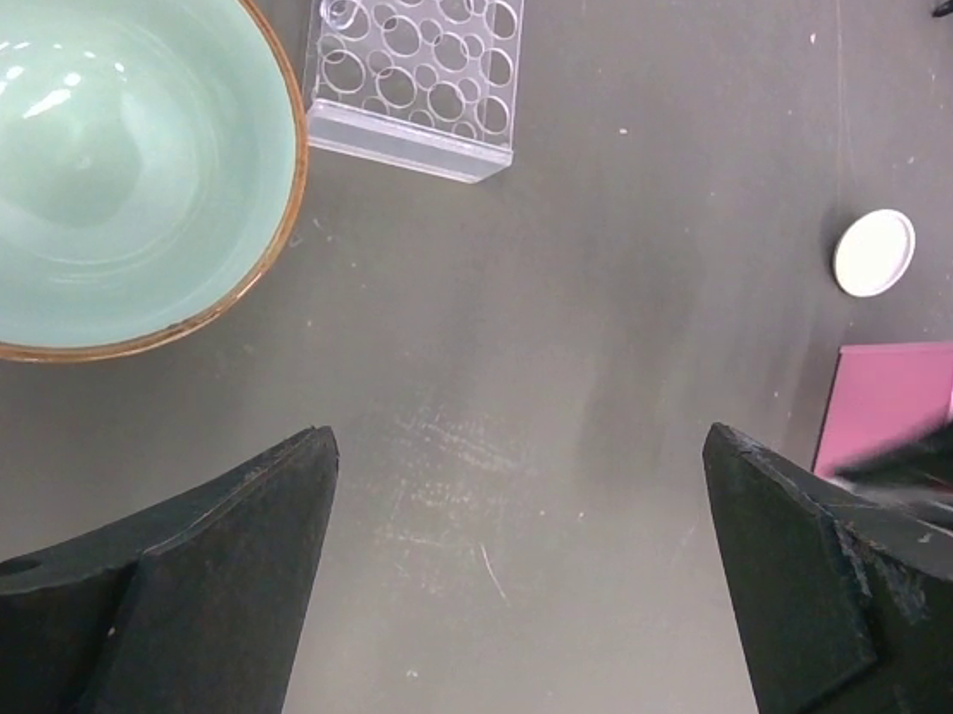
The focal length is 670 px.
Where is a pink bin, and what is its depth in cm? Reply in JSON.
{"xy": [895, 392], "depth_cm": 36.4}
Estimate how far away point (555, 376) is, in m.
0.308
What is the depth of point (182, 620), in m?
0.083
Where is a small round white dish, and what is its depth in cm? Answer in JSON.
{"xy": [873, 254], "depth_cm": 39.9}
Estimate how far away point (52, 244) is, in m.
0.194
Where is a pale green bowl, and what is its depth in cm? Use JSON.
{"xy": [133, 133], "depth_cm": 20.7}
